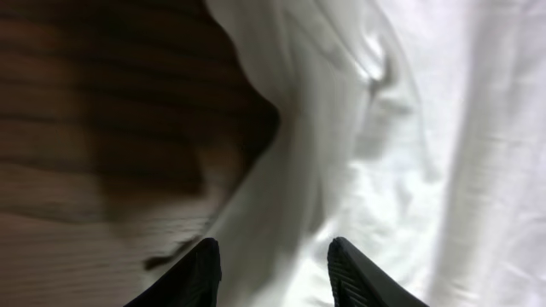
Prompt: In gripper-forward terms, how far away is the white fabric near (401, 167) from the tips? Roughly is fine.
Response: around 2 in

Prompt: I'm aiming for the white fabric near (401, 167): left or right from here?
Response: right

